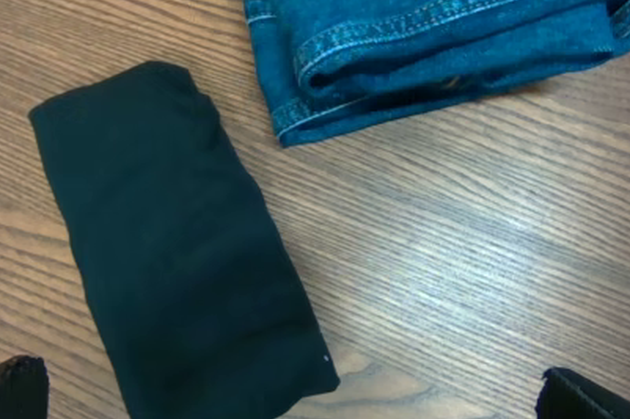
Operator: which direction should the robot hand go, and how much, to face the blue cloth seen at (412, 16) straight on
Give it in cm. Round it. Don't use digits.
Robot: right by five centimetres / up by five centimetres
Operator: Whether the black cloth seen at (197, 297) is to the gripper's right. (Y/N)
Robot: N
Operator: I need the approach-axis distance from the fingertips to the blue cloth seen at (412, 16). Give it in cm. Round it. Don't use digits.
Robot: sixteen centimetres
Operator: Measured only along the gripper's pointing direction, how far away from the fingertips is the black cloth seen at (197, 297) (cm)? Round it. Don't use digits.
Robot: thirteen centimetres
